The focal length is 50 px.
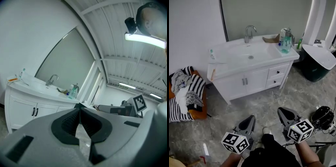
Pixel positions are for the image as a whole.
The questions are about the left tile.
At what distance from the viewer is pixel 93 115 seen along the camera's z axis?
76 mm

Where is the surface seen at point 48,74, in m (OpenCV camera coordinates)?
(-0.761, -0.194, 0.921)

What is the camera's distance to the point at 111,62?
2303mm

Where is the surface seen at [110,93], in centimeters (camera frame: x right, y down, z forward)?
(249.8, 90.1, 424.0)

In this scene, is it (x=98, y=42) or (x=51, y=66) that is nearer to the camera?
(x=51, y=66)

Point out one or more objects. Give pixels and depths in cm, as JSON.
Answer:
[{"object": "spray bottle", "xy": [73, 91], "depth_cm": 88.4}]

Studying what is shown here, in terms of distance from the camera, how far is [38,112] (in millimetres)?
382

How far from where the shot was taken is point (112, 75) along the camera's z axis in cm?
336.1

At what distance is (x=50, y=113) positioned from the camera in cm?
51.3

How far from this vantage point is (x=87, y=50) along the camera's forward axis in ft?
5.52

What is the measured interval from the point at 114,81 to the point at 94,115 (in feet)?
15.00

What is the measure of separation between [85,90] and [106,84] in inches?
132.91

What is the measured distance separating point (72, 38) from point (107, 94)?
4.69m

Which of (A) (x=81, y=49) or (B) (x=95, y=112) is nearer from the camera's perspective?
(B) (x=95, y=112)

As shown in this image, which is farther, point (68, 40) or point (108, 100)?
point (108, 100)

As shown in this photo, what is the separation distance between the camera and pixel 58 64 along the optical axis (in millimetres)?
1032

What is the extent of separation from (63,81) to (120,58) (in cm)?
234.2

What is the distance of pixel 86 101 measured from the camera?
267.8cm
